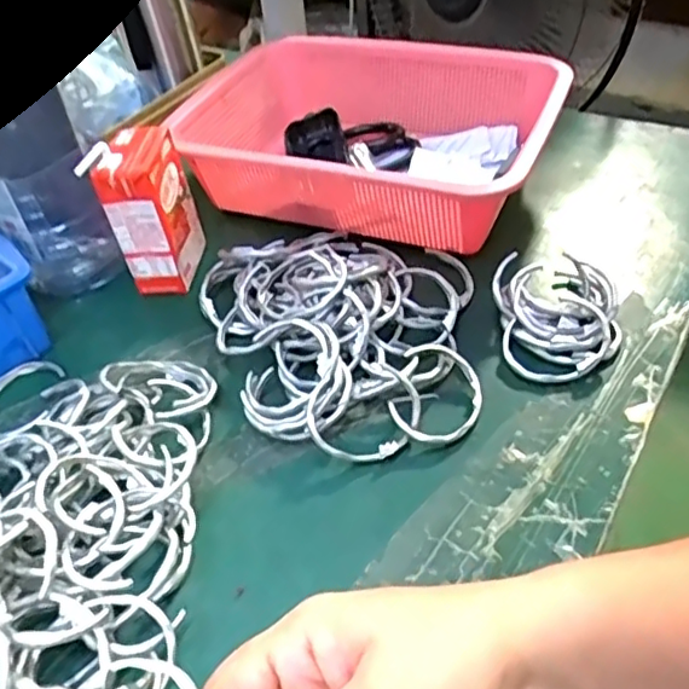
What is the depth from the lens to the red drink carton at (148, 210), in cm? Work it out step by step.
Edges: (113, 138), (189, 290)
True span across the view ≈ 12.8 cm
Apparent span = sqrt((189 - 113)^2 + (290 - 138)^2) = 170 px
Focal length ≈ 690 px
Depth = focal length * true span / apparent span = 690 * 12.8 / 170 = 52.0 cm
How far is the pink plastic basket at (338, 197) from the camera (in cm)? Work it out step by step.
Edges: (184, 101), (535, 164)
True span across the view ≈ 30.6 cm
Apparent span = sqrt((535 - 184)^2 + (164 - 101)^2) = 357 px
Depth = focal length * true span / apparent span = 690 * 30.6 / 357 = 59.1 cm
